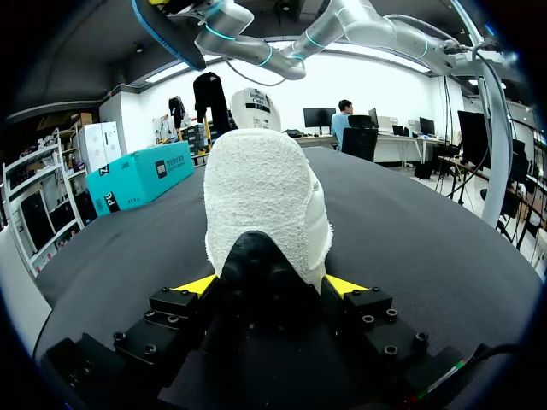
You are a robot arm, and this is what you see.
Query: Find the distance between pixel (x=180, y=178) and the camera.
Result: Pixel (x=180, y=178) sits about 25.1 in away.
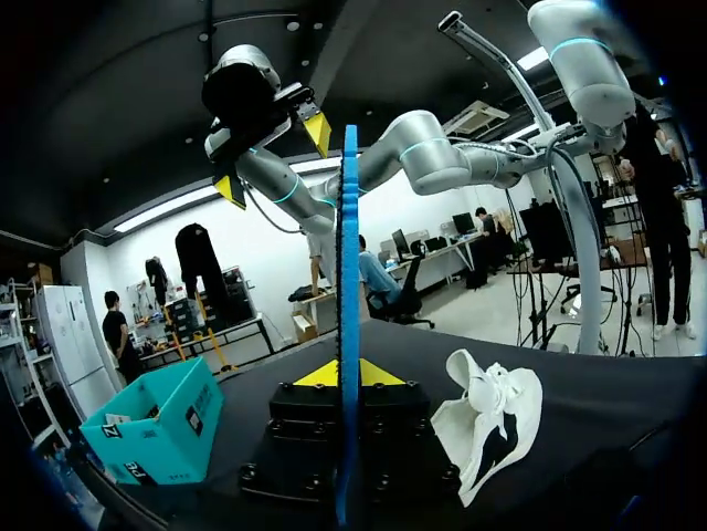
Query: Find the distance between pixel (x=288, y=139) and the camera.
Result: Pixel (x=288, y=139) sits about 113.7 in away.
